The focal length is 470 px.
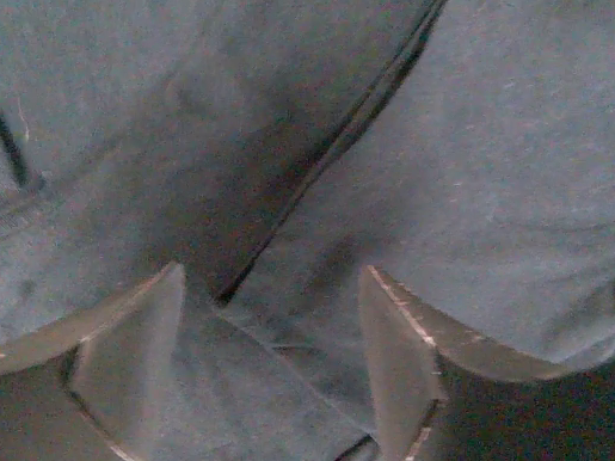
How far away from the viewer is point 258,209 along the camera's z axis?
0.527ft

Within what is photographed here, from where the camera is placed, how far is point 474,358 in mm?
76

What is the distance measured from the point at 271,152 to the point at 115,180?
0.164ft

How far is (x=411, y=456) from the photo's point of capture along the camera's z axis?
88mm

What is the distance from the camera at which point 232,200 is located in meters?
0.157

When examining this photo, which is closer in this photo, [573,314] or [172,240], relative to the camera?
[172,240]

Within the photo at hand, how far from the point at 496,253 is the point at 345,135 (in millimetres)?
85

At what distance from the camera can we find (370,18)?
0.142m

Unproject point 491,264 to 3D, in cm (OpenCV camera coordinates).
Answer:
(7.5, 1.4, 19.6)

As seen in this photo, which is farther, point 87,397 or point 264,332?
point 264,332

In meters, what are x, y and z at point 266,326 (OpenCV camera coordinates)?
(-0.016, 0.036, 0.178)

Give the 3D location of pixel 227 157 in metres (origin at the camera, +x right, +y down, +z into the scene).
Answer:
(-0.026, -0.024, 0.149)

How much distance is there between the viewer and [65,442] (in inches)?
2.83

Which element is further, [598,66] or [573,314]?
[573,314]

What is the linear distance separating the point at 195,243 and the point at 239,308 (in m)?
0.030

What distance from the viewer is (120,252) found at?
154 millimetres

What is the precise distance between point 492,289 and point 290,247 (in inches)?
3.65

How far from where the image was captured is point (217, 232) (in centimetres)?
16.0

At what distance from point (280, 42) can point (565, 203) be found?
5.24 inches

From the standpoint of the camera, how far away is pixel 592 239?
204mm

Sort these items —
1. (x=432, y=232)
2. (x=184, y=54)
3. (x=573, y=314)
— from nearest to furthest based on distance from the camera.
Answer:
(x=184, y=54) < (x=432, y=232) < (x=573, y=314)

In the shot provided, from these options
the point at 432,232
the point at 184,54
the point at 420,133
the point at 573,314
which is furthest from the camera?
the point at 573,314

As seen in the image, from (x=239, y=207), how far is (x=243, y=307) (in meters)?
0.038
